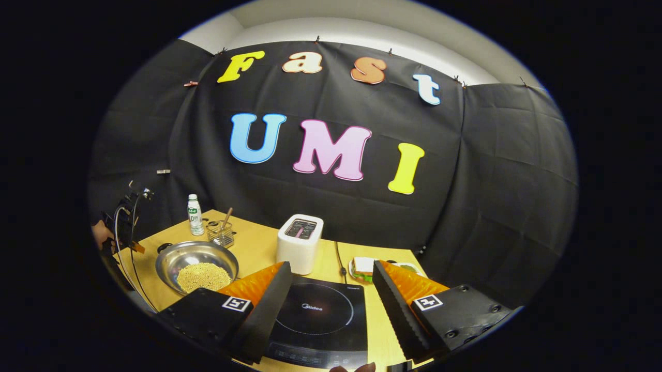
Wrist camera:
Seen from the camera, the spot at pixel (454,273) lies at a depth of 27 in.
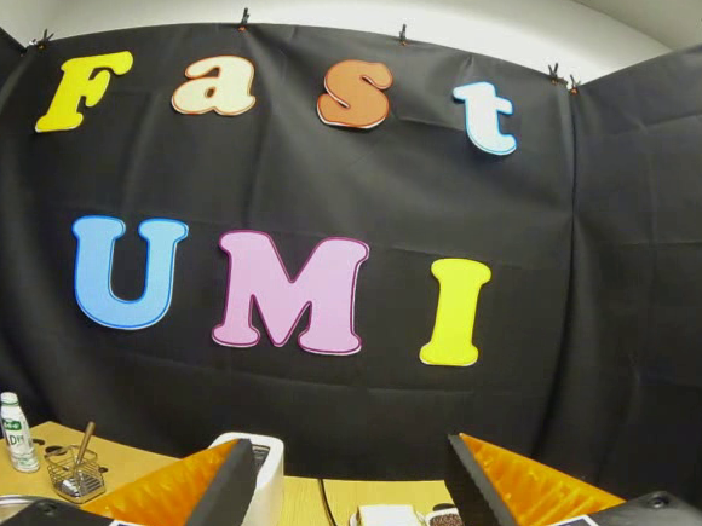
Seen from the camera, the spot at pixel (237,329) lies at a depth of 37 in.
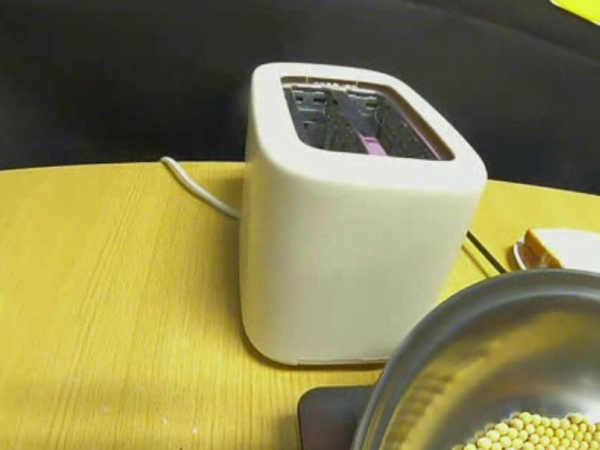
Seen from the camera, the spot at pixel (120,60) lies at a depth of 20 in.
